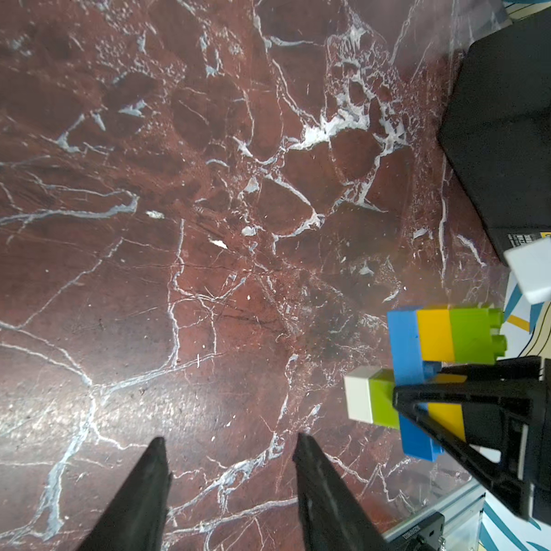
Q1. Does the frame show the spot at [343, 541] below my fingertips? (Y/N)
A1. Y

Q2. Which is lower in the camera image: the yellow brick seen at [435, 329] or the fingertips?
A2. the fingertips

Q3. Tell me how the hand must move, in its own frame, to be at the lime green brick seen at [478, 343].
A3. 6.5 inches to the right, then 1.7 inches down, then 4.0 inches forward

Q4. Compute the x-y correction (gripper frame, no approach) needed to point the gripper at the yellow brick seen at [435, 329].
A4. 5.7 inches to the right, then 1.7 inches down

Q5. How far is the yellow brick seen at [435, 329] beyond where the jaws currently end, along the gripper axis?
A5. 4.6 inches

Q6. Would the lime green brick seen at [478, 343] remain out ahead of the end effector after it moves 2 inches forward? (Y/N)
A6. Y

